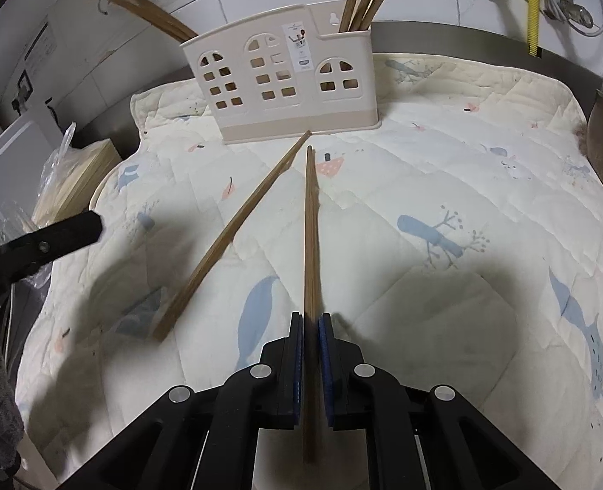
| depth reading for the cream house-shaped utensil holder at column 286, row 90 | 229 mm. |
| nearer the camera, the surface at column 487, row 184 or the surface at column 265, row 56 | The surface at column 487, row 184. |
| the loose wooden chopstick at column 227, row 239 depth estimate | 184 mm. |
| farthest of the quilted cloth at column 456, row 188 and the surface at column 97, row 139 | The surface at column 97, row 139. |
| measured depth of the surface at column 407, row 120 | 251 mm. |
| the surface at column 485, row 190 compared to the surface at column 457, row 375, nearer | The surface at column 457, row 375. |
| Distance (the surface at column 487, row 184, the surface at column 176, row 80) | 441 mm. |
